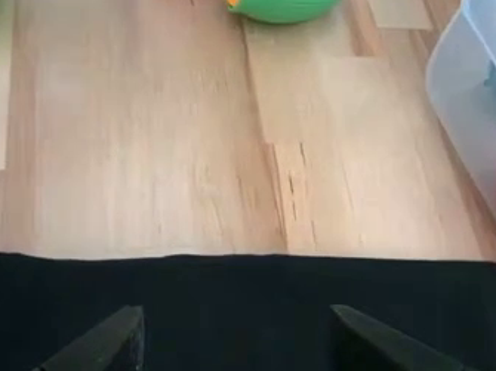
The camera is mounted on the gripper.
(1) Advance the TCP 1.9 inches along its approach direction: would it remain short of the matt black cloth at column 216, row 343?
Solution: Yep
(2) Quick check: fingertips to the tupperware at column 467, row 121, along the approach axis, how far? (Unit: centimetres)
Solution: Around 18.0 centimetres
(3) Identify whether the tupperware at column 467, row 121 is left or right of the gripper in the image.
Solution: Right
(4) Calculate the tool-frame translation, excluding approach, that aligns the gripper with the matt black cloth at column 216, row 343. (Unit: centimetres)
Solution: Left: 0.2 centimetres / down: 6.0 centimetres
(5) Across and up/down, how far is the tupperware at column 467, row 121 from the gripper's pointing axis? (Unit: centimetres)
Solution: Right: 14.0 centimetres / up: 2.5 centimetres
